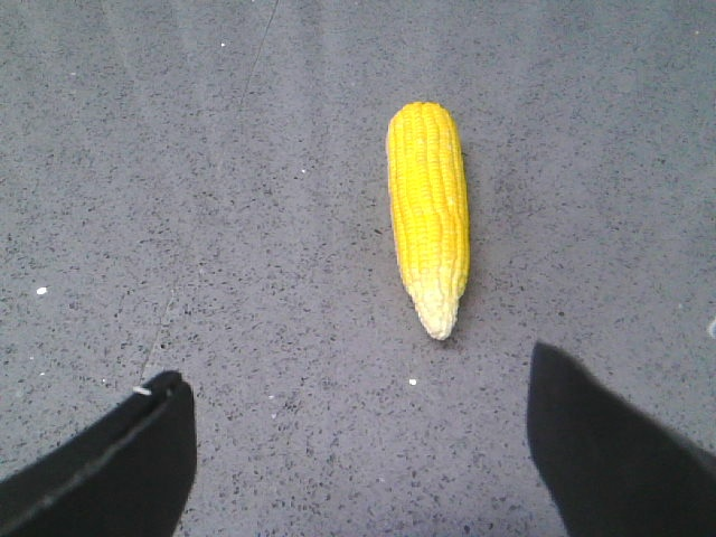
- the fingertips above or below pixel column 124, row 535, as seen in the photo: Above.
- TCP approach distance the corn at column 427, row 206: 8.6 in.
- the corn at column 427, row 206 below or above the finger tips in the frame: Above.
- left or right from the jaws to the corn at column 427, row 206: Right.
